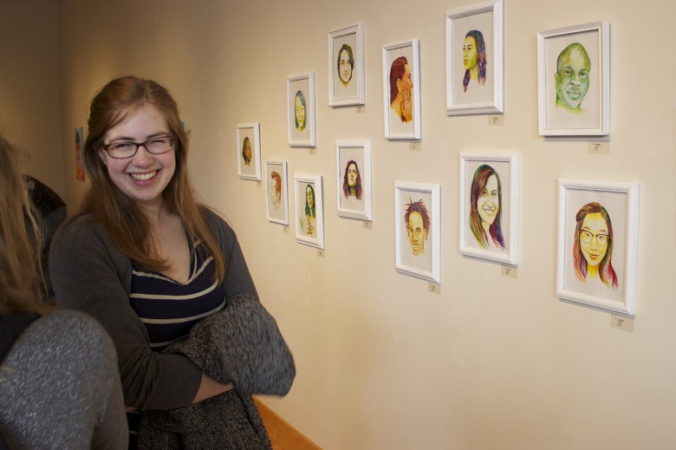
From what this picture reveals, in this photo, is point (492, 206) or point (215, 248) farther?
point (492, 206)

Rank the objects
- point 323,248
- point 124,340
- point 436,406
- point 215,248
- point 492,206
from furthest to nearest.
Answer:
point 323,248
point 436,406
point 492,206
point 215,248
point 124,340

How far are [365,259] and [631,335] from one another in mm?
1603

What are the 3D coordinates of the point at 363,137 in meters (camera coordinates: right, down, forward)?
(0.12, -0.42, 3.52)

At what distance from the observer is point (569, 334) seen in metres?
2.44

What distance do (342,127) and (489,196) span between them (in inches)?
47.3

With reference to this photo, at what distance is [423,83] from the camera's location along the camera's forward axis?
9.93 feet

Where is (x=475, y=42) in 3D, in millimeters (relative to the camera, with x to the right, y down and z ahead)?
(506, -671, 2688)

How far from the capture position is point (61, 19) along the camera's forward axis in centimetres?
1092

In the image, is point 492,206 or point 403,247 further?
point 403,247

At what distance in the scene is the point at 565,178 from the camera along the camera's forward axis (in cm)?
236

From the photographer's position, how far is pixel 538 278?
254 centimetres

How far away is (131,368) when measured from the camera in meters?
1.71

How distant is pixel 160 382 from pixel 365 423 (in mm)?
2210

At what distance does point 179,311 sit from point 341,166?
1.91 m

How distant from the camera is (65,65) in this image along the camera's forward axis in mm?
10825

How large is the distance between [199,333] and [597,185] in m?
1.26

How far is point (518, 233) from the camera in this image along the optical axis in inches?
102

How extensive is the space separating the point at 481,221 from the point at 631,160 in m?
0.71

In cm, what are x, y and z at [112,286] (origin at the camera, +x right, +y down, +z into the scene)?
(-53, 14, 175)

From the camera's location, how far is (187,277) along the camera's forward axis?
6.38 feet

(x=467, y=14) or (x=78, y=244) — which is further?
(x=467, y=14)

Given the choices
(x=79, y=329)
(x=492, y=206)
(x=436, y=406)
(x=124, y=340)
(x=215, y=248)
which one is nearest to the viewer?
(x=79, y=329)
